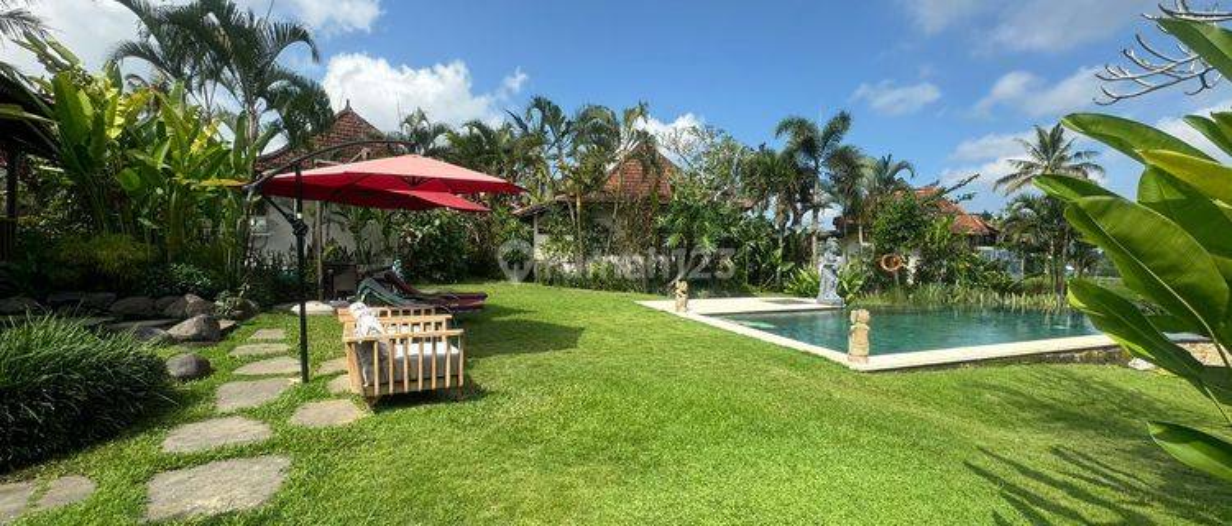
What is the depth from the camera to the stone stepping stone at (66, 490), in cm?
345.7
